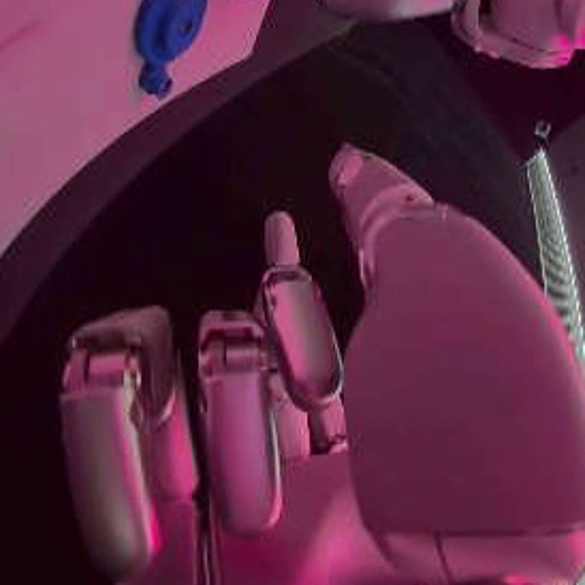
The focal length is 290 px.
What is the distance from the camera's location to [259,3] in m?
0.245

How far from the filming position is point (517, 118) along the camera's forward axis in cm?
180.9

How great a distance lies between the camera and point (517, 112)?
1791mm

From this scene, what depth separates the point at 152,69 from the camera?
181 mm

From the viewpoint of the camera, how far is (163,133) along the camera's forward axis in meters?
0.283

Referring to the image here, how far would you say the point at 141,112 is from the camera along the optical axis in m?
0.215

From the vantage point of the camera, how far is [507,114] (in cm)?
184.0
